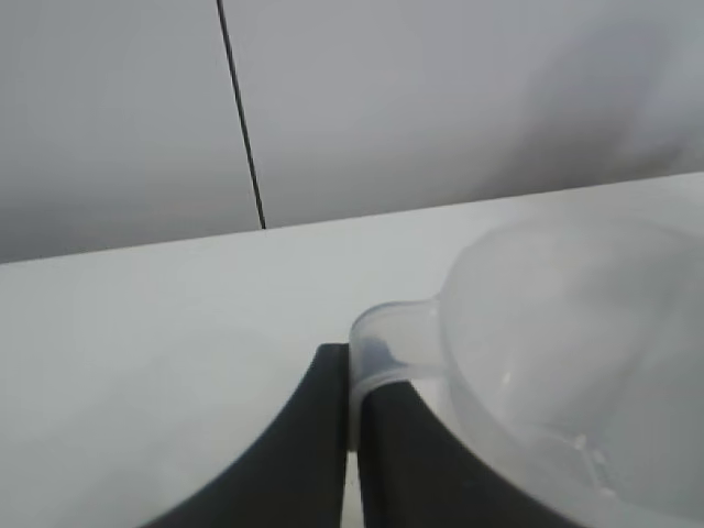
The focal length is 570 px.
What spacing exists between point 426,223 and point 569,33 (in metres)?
0.176

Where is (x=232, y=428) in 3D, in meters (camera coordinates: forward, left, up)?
(0.266, 0.059, -0.084)

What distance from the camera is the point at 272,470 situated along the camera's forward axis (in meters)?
0.074

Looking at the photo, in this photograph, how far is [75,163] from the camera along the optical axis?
1.421 feet

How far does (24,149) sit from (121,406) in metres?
0.243

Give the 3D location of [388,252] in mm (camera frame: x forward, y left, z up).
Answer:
(364, -19, -2)

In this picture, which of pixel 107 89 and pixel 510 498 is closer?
pixel 510 498

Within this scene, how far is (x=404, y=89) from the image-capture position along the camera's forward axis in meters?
0.424

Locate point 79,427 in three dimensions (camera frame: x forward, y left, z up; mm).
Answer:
(274, 134, -85)

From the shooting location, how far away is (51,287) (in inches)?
14.22

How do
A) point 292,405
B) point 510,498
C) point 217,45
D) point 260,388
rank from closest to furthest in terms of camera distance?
1. point 510,498
2. point 292,405
3. point 260,388
4. point 217,45

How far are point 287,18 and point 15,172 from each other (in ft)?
0.777

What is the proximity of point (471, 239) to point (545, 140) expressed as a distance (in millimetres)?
156

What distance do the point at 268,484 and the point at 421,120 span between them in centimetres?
39.8

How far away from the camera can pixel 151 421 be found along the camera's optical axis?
0.273 meters

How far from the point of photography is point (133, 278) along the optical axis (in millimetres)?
363

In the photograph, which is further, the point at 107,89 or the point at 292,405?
the point at 107,89

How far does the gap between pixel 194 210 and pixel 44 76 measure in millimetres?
142

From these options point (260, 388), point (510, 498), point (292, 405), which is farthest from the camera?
point (260, 388)

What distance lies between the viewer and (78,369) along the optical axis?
0.305 m

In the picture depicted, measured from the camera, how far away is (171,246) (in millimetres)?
388

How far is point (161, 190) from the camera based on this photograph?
0.457 m
